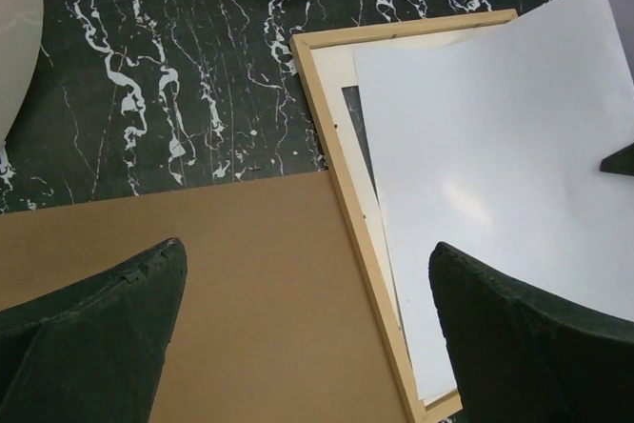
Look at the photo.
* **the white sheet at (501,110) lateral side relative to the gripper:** right
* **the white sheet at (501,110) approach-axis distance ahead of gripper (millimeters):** 309
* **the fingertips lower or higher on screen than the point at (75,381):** higher
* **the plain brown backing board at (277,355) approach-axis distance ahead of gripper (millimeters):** 56
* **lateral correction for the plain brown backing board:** left
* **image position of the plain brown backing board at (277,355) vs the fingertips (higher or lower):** lower
